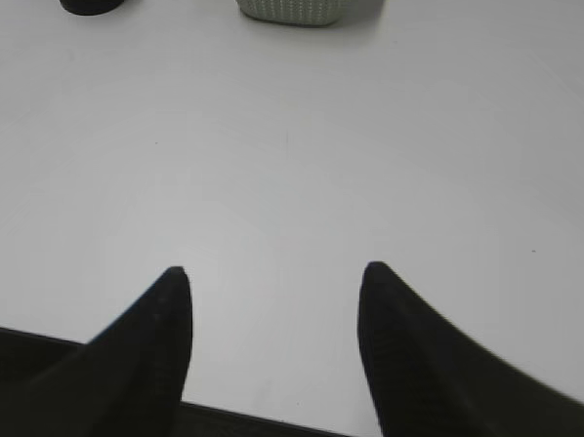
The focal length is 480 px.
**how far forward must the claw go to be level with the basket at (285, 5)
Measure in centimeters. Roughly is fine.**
43 cm more.

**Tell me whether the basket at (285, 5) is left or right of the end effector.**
It's right for the basket at (285, 5).

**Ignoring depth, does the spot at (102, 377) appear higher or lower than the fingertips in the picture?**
In the picture, the spot at (102, 377) appears lower than the fingertips.

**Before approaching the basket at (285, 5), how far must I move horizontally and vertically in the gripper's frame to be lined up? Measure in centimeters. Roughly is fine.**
Shift 2 cm right and 5 cm up.

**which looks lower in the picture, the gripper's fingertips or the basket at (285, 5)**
The gripper's fingertips are lower in the picture.

